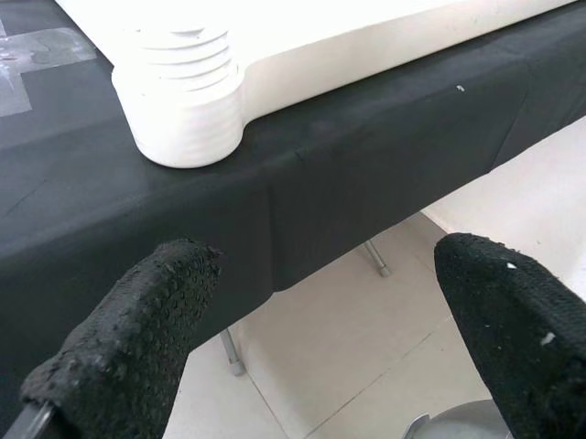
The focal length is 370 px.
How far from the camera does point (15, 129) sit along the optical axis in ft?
0.706

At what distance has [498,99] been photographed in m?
0.314

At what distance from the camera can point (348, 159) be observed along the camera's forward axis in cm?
24.8

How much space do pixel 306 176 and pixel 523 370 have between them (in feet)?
0.590

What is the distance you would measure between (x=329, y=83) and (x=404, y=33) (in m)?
0.073

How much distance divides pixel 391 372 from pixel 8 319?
2.836ft

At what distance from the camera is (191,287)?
81 mm

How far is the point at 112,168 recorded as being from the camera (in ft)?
0.666

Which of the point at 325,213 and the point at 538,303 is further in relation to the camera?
the point at 325,213

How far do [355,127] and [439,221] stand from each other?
3.036 ft

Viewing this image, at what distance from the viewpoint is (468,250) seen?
0.087 m

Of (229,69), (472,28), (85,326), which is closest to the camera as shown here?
(85,326)

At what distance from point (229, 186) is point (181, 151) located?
32mm

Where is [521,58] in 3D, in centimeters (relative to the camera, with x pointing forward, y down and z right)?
(32.4, -14.2, 19.6)

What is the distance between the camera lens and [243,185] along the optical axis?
21.2 cm

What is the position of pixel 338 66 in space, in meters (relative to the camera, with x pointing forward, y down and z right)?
(0.245, -0.101, 0.027)

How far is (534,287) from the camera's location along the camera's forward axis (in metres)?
0.069

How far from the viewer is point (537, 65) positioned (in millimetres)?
323

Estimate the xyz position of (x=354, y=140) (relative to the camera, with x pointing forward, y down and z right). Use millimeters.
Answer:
(246, -52, 38)

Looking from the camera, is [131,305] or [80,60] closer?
[131,305]

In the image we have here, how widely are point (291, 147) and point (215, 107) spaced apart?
0.068 metres

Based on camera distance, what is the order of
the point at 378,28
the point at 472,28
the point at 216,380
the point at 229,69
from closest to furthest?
the point at 229,69 → the point at 378,28 → the point at 472,28 → the point at 216,380

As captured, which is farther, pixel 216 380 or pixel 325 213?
pixel 216 380
